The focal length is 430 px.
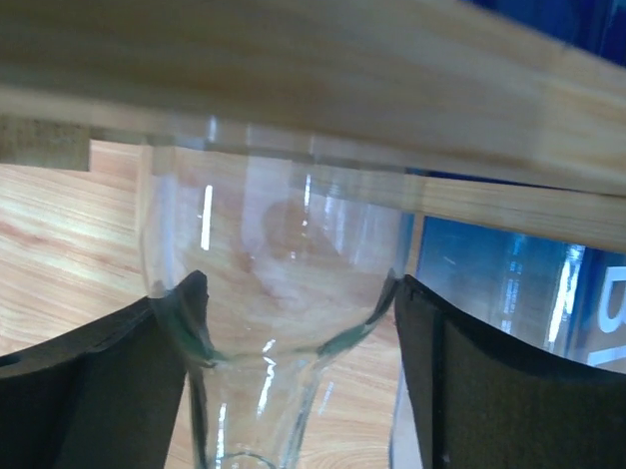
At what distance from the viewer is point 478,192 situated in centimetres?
8.7

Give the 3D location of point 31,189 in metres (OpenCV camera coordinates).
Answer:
(-0.189, -0.031, 0.287)

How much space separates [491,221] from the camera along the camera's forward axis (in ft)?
0.285

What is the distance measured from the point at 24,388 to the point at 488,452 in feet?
0.242

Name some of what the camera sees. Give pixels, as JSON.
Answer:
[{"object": "blue bottle", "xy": [533, 282]}, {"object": "clear glass wine bottle", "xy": [274, 243]}]

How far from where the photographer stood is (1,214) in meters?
0.295

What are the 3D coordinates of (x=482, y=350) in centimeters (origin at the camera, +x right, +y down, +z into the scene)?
(3.2, 2.2, 8.0)

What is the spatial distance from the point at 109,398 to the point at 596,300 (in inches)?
4.96

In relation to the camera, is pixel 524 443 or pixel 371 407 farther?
pixel 371 407

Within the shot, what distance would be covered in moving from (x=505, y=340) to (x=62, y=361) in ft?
0.279

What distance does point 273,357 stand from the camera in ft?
0.306

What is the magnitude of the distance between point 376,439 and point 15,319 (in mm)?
260

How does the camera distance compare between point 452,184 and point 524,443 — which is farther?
point 452,184

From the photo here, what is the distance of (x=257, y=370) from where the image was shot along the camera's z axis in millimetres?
92

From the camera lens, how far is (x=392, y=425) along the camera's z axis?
0.244m

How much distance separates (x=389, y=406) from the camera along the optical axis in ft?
0.798

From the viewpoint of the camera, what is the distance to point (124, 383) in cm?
9.3

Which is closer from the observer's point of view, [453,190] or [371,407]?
[453,190]
